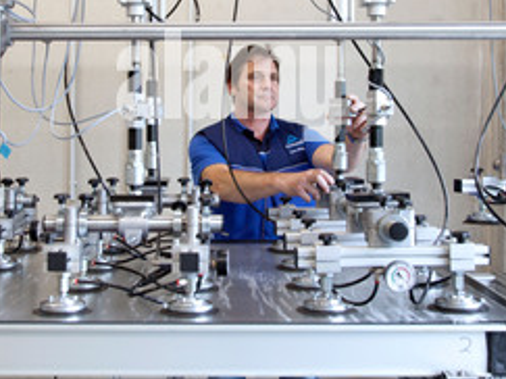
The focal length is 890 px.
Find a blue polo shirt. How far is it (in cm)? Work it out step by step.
Pixel: (253, 159)
Endpoints: (217, 240), (277, 119)
Apparent span = sqrt((277 - 217)^2 + (240 - 119)^2) = 135 px
Actual span: about 49.9 cm
Depth = focal length * actual span / apparent span = 890 * 49.9 / 135 = 329.0 cm
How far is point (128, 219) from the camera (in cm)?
223.4
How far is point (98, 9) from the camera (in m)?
4.500
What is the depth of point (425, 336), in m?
2.011
